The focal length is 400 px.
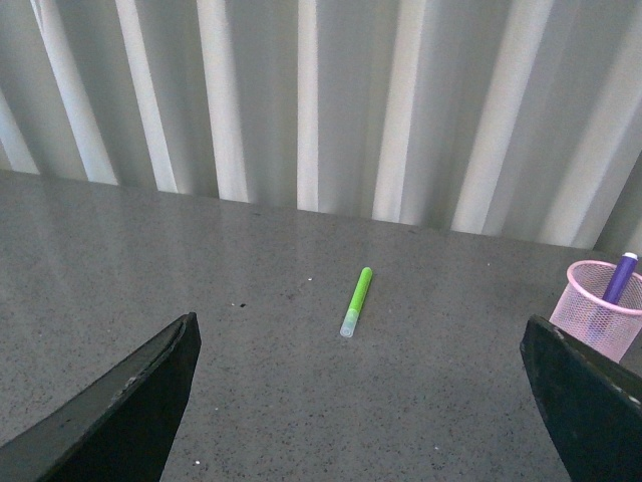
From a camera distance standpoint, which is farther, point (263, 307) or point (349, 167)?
point (349, 167)

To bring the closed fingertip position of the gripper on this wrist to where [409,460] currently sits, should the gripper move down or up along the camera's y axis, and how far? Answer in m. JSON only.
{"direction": "down", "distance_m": 0.166}

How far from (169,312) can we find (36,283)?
0.20m

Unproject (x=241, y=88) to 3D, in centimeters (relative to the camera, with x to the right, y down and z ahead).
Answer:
(-13.2, -26.2, 66.3)

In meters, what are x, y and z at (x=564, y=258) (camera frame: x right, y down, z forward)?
(0.401, 0.019, 0.653)

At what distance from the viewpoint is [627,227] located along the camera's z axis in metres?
0.69

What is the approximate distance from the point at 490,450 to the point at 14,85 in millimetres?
988

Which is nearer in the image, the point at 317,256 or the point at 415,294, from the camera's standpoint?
the point at 415,294

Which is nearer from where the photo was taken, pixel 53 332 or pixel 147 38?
pixel 53 332

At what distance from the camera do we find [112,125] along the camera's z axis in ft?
2.57

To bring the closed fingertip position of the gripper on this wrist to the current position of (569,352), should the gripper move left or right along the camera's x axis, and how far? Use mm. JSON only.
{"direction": "right", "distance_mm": 43}

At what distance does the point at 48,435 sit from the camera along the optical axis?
61mm

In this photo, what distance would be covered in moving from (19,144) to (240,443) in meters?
0.84

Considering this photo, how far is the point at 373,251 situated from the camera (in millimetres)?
645

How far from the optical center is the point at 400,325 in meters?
0.50

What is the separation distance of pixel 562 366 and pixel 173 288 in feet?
1.72

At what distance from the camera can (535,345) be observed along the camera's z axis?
3.75 inches

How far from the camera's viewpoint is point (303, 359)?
17.49 inches

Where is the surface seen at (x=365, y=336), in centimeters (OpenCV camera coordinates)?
(5.4, 10.7, 47.9)

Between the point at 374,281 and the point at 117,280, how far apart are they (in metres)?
0.36

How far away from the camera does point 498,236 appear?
2.343 feet

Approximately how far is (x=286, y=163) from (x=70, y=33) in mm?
424

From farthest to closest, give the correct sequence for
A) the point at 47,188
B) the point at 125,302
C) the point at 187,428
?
the point at 47,188 → the point at 125,302 → the point at 187,428

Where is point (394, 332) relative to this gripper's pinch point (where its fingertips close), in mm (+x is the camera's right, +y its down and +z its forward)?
(81, 83, 384)

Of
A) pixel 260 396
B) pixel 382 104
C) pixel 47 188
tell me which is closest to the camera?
pixel 260 396

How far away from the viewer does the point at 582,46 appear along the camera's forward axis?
0.55 m

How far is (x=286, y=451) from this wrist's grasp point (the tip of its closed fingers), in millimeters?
299
